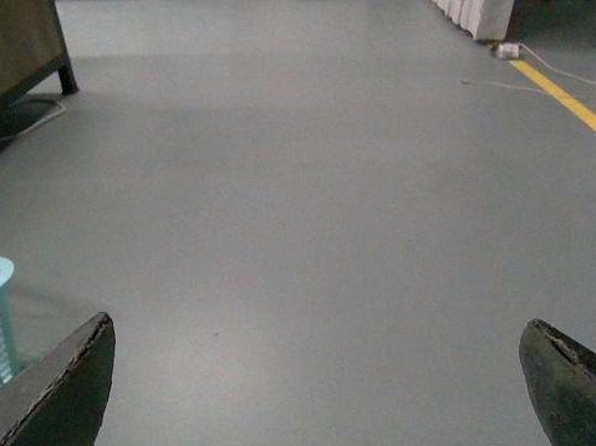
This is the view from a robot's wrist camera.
Camera-wise, pixel (230,409) or pixel (59,357), which is closer?
pixel (59,357)
How far away from the viewer does pixel (209,327) sit?
81.5 centimetres
What's the depth of pixel (44,365) in this frame?
7.8 centimetres
Tell me the distance from the camera to pixel (218,395).
70.6 centimetres
How much distance separates the camera from pixel (102,324)?
9.0 centimetres
